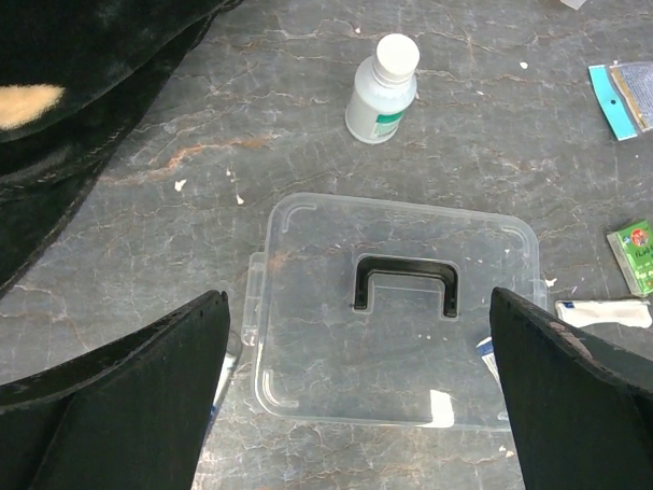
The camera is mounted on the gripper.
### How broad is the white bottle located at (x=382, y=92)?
Roughly 4.6 cm.

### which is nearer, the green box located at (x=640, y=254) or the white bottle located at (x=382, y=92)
That would be the white bottle.

